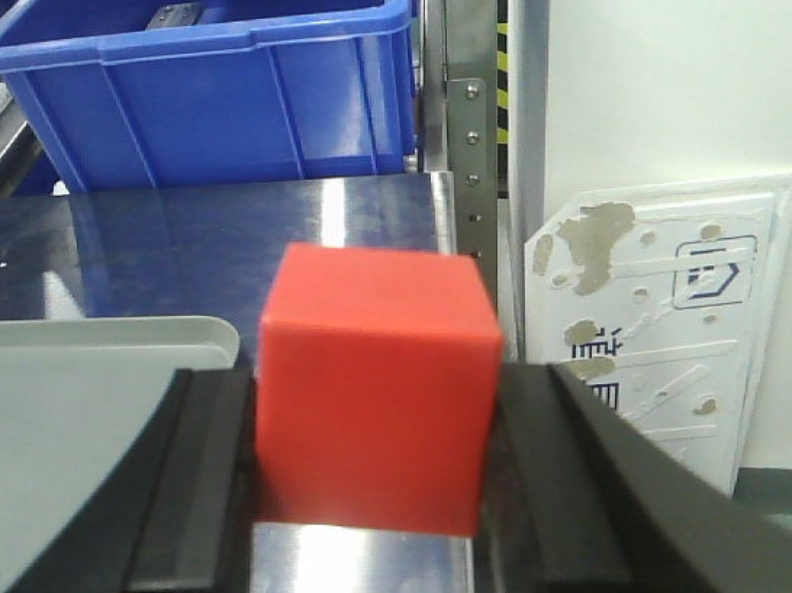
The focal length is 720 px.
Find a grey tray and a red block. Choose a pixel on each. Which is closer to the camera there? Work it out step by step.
Grey tray: at (25, 411), depth ≈ 40.7 cm
Red block: at (379, 361), depth ≈ 9.7 cm
Depths: 9.7 < 40.7
Closer to the camera: red block
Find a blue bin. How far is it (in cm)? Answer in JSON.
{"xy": [289, 81], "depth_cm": 56.6}
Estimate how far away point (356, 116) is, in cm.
58.6
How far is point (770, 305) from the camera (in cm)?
89.5
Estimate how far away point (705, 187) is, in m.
0.823
